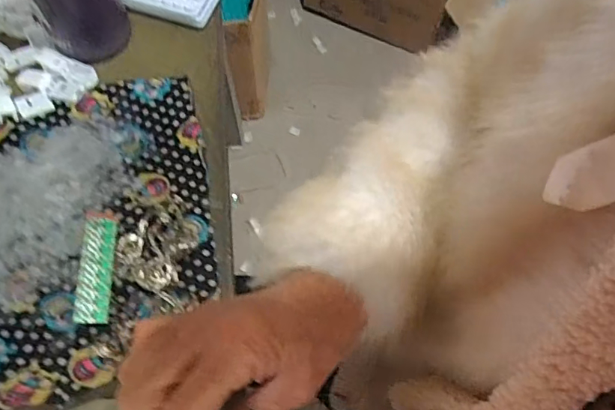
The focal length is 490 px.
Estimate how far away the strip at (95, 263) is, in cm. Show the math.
Opposite edges: (101, 213), (89, 326)
Actual size ≈ 8.6 cm
Apparent size = √((101 − 89)² + (326 − 213)²) = 114 px
Distance = focal length × actual size ÷ apparent size = 490 × 8.6 ÷ 114 = 37.0 cm
